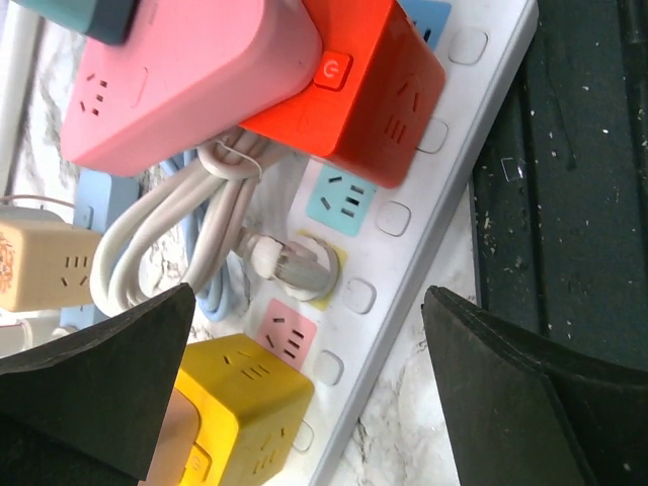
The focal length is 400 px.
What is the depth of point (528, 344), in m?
0.090
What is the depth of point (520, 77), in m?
0.197
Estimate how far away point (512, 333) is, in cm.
9.7
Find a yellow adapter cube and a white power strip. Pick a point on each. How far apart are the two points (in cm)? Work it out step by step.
Yellow adapter cube: at (250, 399), depth ≈ 17.6 cm
White power strip: at (390, 233), depth ≈ 19.2 cm
Offset in the image plane ≈ 9.9 cm
Depth offset = 19.2 - 17.6 = 1.6 cm
Straight-line distance = √(offset in the image plane² + depth offset²) = √(9.9² + 1.6²) = 10.0 cm
